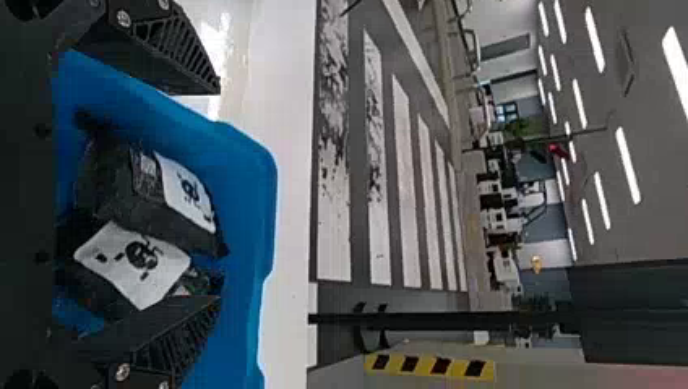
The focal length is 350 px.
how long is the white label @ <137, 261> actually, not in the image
Roughly 6.4 cm.

